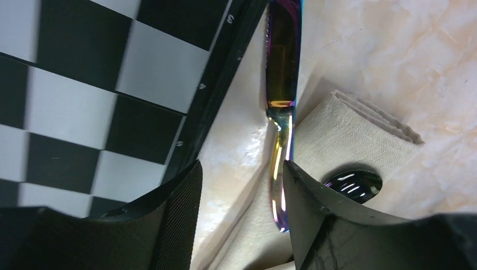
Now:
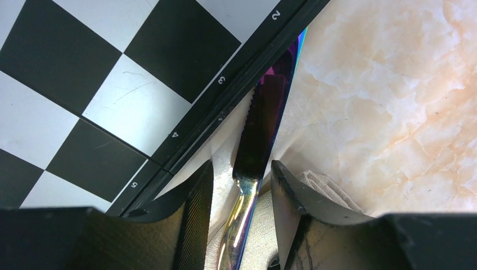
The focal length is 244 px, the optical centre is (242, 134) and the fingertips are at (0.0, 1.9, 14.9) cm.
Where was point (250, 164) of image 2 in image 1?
[278, 98]
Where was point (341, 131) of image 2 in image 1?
[358, 44]
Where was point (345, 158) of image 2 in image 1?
[369, 71]
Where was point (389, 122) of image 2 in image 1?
[408, 19]
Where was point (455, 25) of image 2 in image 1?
out of view
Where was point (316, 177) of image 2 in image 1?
[344, 95]
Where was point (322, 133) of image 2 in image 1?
[339, 51]
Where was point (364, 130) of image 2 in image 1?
[382, 36]
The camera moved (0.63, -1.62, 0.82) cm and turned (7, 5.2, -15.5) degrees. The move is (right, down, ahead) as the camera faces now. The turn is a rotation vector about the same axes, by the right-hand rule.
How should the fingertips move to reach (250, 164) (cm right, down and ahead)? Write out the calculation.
In image 1: (278, 98)
Lens distortion: small
With the camera's turn undone = (278, 98) rotated by (-7, -5.2, 15.5) degrees = (260, 136)
Shift in y = 136 - 164 = -28 px
Pixels from centre = 136 - 134 = 2 px
Depth = (focal length * move down - pixels from centre * move ahead) / shift = (244 * (-1.62) - 2 * 0.82) / (-28) = (-395.28 - 1.64) / (-28) = -396.92 / (-28) = 14.2 cm
Right of the camera = (x - centre x) * depth / focal length = (250 - 242) * 14.2 / 244 = 0.5 cm
Down from the camera = (y - centre y) * depth / focal length = (164 - 134) * 14.2 / 244 = 1.7 cm
Offset = (right, down, depth) - fingertips = (0.5, 1.7, 14.2) - (0.0, 1.9, 14.9) = (0.5, -0.2, -0.7) cm
If I closed now, would that point be between the fingertips? yes
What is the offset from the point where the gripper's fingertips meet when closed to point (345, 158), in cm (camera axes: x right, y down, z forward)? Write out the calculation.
In image 1: (369, 71)
Lens distortion: small
With the camera's turn undone = (369, 71) rotated by (-7, -5.2, 15.5) degrees = (348, 135)
Shift in y = 135 - 158 = -23 px
Pixels from centre = 135 - 134 = 1 px
Depth = (focal length * move down - pixels from centre * move ahead) / shift = (244 * (-1.62) - 1 * 0.82) / (-23) = (-395.28 - 0.82) / (-23) = -396.1 / (-23) = 17.2 cm
Right of the camera = (x - centre x) * depth / focal length = (345 - 242) * 17.2 / 244 = 7.3 cm
Down from the camera = (y - centre y) * depth / focal length = (158 - 134) * 17.2 / 244 = 1.7 cm
Offset = (right, down, depth) - fingertips = (7.3, 1.7, 17.2) - (0.0, 1.9, 14.9) = (7.3, -0.2, 2.3) cm
If I closed now, would that point be between the fingertips? no
